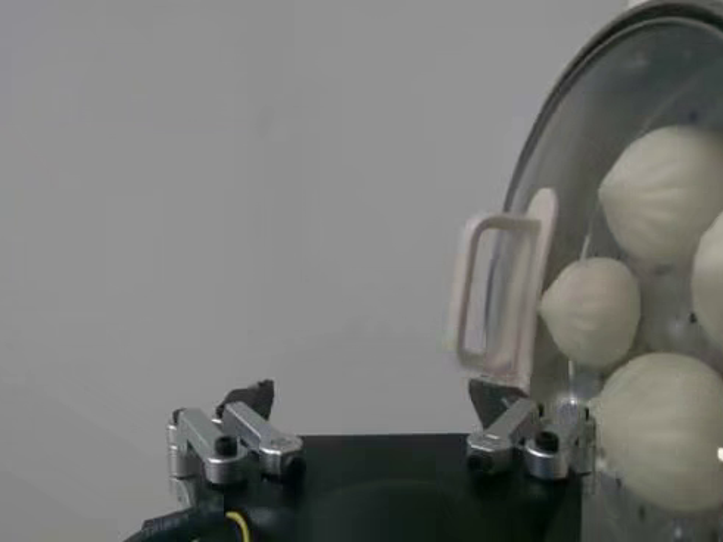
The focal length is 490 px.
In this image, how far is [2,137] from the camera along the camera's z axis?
578 mm

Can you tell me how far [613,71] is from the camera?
0.286m

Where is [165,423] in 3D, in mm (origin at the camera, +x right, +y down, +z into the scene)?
(-239, 186, 578)

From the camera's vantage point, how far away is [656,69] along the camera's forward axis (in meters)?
0.271

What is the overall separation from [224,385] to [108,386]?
0.145 metres

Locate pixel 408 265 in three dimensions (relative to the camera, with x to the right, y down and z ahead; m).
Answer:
(0.055, -0.006, 0.579)

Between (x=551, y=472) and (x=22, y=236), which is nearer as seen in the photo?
(x=551, y=472)

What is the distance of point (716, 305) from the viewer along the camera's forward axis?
0.198 m

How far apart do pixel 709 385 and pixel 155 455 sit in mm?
564

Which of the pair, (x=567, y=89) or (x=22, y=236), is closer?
(x=567, y=89)

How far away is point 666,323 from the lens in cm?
29.6

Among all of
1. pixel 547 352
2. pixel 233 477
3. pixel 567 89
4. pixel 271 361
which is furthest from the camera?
pixel 271 361

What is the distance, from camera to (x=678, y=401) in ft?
0.766

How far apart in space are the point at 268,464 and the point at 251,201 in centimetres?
45.9

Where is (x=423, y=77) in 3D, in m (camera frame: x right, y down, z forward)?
(0.073, -0.230, 0.580)

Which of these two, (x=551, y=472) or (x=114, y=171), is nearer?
(x=551, y=472)

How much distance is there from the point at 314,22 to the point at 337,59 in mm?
53

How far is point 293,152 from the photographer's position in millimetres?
576

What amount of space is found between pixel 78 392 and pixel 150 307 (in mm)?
140

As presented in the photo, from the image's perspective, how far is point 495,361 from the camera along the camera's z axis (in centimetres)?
38.5

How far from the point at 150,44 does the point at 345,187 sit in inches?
11.56

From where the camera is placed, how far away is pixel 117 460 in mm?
576

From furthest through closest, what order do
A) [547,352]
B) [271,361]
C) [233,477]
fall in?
[271,361] → [547,352] → [233,477]
